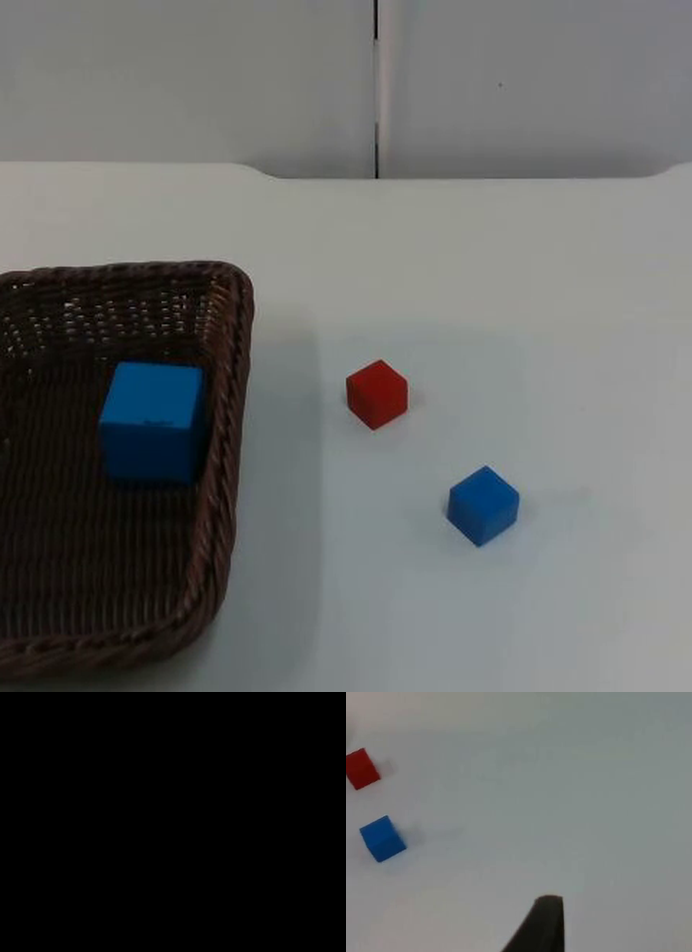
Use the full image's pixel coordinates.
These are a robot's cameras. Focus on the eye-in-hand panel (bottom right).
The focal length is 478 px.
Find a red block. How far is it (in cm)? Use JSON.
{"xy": [360, 768], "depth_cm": 52.1}
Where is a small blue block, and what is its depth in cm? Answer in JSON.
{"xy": [382, 838], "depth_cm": 45.6}
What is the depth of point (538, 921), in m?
0.10
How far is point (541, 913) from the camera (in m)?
0.10
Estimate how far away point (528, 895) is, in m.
0.43
